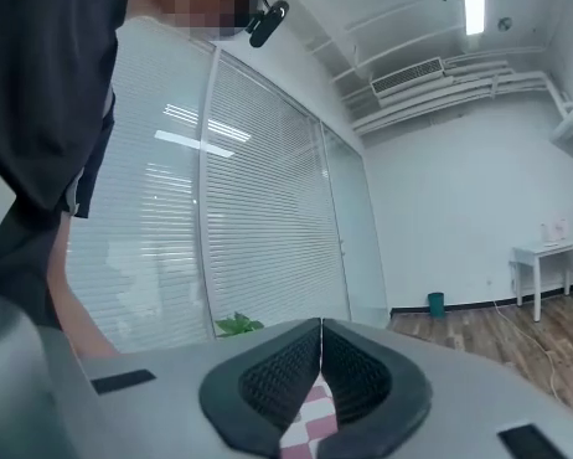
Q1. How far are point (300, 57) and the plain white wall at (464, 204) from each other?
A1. 2.56 m

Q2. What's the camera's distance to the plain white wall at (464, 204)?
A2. 1.63 m

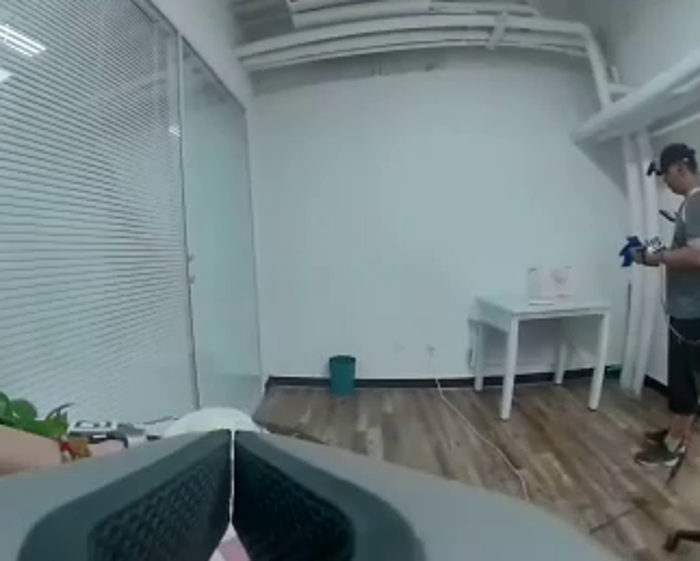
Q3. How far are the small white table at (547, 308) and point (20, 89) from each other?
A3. 2.78 m

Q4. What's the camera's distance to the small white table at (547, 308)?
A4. 2.19 m

